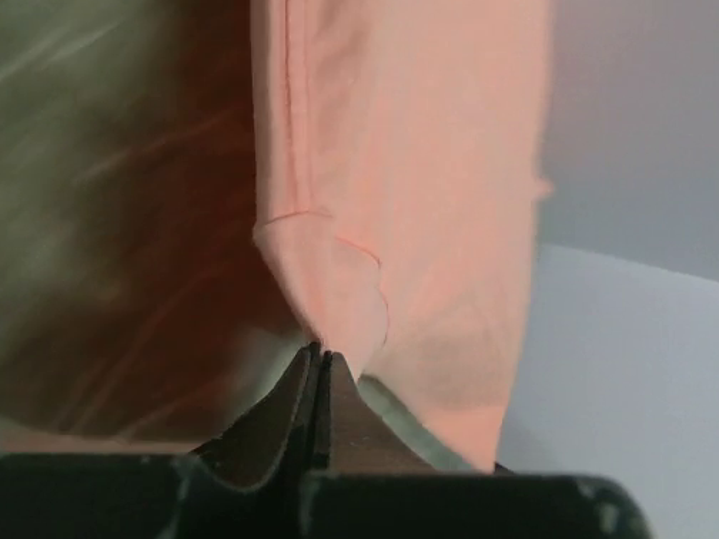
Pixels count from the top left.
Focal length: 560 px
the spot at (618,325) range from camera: 0.900 m
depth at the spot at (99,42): 0.218 m
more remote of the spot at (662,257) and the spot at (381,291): the spot at (662,257)
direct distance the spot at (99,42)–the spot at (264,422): 0.191 m
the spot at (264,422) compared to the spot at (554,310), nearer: the spot at (264,422)
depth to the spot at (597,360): 0.893 m
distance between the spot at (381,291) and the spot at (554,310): 0.775 m
